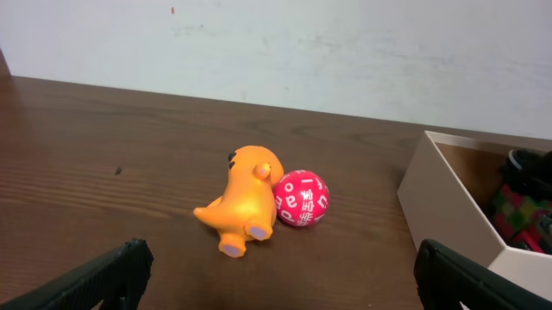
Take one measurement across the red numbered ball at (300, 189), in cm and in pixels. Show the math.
Physical span ≈ 5.9 cm
Edge pixels: (297, 170), (307, 224)
Apparent span = √((307 − 297)² + (224 − 170)²) = 55 px
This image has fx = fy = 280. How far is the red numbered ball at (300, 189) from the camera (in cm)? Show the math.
Distance = focal length × physical span ÷ apparent span = 280 × 5.9 ÷ 55 = 30.0 cm
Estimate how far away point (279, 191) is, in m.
0.30
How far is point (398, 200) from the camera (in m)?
0.39
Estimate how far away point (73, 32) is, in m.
0.54
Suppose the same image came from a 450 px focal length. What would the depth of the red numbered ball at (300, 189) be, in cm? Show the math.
Distance = focal length × physical span ÷ apparent span = 450 × 5.9 ÷ 55 = 48.3 cm
